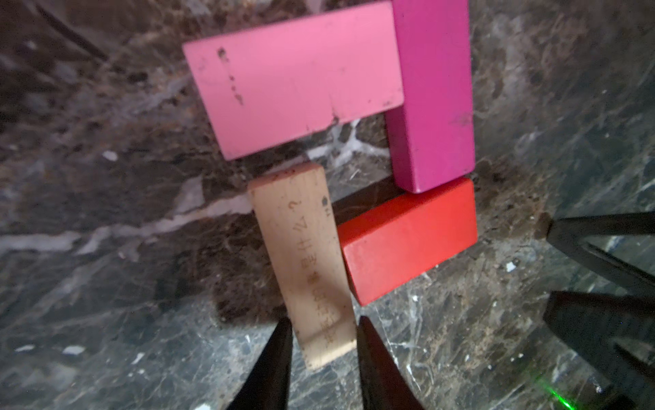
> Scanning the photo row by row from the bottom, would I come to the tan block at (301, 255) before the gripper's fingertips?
No.
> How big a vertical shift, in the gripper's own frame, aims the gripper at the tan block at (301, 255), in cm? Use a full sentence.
For the arm to point straight at the tan block at (301, 255), its up/down shift in the gripper's own frame is 3.5 centimetres up.
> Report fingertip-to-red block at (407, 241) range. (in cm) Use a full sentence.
From the end effector fingertips to the red block at (407, 241) it is 4.9 centimetres.
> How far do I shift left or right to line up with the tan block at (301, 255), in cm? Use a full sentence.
Compared with the fingertips, the tan block at (301, 255) sits off to the side by 0.7 centimetres left.
